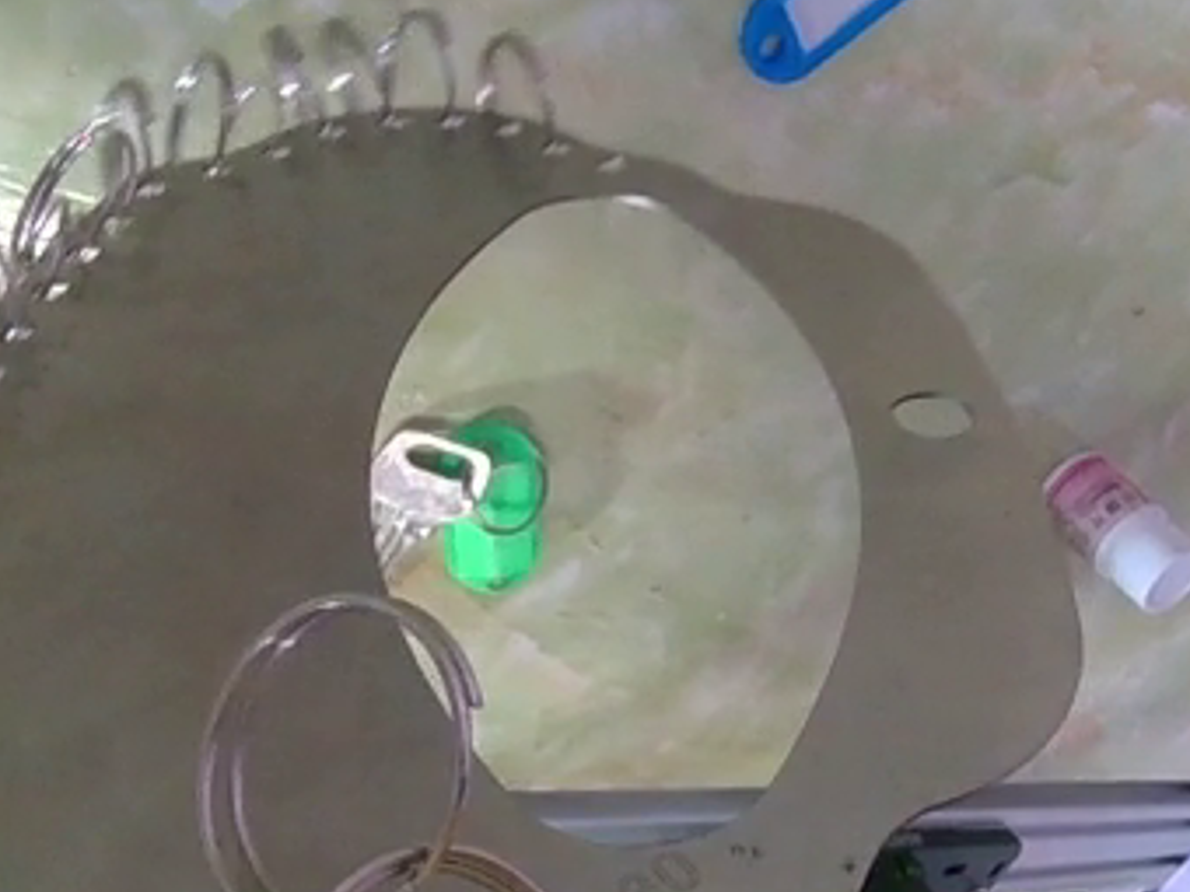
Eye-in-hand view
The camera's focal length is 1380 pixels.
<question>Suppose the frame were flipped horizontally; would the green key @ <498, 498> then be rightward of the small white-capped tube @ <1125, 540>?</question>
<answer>yes</answer>
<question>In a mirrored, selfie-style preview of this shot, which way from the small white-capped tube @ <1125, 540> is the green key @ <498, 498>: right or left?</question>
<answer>right</answer>
